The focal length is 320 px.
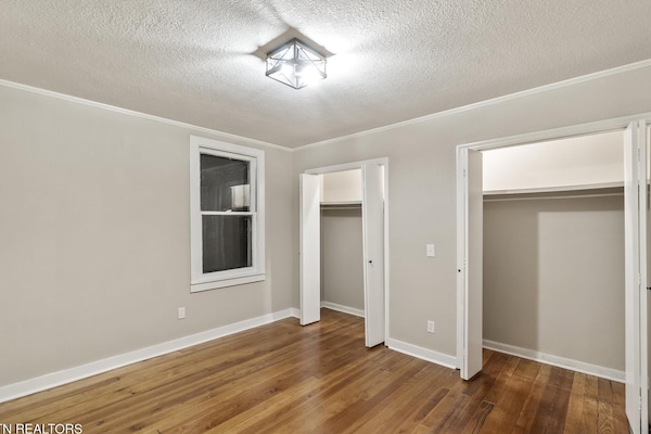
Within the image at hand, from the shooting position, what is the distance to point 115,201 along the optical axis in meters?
3.16

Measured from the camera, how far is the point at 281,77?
2.36 metres

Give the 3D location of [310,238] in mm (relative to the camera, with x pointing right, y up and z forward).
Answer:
(-208, -305, 4565)

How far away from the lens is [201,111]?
326 centimetres

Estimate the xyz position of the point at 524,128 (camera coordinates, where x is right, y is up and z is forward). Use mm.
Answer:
(1725, 765, 2726)

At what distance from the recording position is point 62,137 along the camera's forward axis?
287 centimetres

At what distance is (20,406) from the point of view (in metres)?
2.50

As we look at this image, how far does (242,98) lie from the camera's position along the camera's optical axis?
115 inches

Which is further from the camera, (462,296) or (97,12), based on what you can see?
(462,296)

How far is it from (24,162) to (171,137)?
127cm

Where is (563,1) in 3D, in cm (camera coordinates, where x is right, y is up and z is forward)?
(122, 110, 161)

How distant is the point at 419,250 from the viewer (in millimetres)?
3393

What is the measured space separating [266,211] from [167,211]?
1341mm

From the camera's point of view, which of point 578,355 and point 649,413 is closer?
point 649,413

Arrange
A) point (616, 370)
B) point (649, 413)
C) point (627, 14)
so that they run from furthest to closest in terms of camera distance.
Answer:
point (616, 370), point (649, 413), point (627, 14)

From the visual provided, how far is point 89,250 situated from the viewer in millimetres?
3000

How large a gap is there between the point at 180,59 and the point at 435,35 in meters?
1.69

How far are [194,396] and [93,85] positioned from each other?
269 cm

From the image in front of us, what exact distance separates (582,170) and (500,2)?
2257 millimetres

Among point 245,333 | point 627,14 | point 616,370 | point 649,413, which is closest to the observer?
point 627,14

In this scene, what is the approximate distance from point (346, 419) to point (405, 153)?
8.60ft

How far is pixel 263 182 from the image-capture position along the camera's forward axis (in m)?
4.46

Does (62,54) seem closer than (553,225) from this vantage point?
Yes
